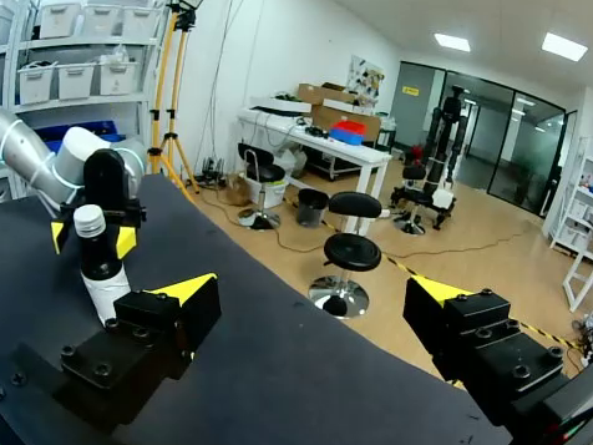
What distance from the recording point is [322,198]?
2091 millimetres

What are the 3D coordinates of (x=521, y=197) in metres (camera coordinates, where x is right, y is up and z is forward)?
(3.777, 0.321, 3.212)

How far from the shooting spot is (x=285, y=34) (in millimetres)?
2267

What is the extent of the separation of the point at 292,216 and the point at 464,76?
12.614 feet

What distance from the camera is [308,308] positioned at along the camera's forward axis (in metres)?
0.449

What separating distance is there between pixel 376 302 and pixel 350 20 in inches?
133.99

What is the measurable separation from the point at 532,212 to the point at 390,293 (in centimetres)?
378.2

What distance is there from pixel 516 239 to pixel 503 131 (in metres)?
2.020

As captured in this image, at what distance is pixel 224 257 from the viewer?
54.4 cm

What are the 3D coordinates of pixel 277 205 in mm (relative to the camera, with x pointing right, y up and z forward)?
(-176, 158, 2388)

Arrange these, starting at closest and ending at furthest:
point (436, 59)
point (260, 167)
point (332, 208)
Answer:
point (332, 208) → point (260, 167) → point (436, 59)

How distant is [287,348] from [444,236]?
241.0cm

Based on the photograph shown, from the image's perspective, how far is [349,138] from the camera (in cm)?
189.2

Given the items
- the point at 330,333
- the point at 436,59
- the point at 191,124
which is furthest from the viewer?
the point at 436,59

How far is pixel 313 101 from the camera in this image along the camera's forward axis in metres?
2.724

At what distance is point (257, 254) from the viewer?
5.674 ft

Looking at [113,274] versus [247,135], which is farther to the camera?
[247,135]

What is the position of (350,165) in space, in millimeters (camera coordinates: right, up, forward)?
(687, 726, 3229)

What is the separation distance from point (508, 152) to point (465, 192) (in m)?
1.074

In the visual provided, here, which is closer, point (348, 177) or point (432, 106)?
point (348, 177)

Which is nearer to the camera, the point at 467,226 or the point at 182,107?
the point at 182,107

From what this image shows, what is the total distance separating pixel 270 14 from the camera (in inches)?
79.51

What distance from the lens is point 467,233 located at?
2365 millimetres
